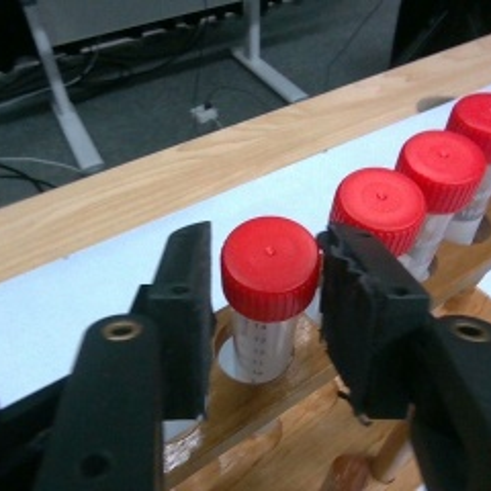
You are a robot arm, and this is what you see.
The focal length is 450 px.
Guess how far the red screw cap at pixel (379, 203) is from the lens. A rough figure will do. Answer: 9 centimeters
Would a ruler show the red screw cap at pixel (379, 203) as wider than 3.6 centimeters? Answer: no
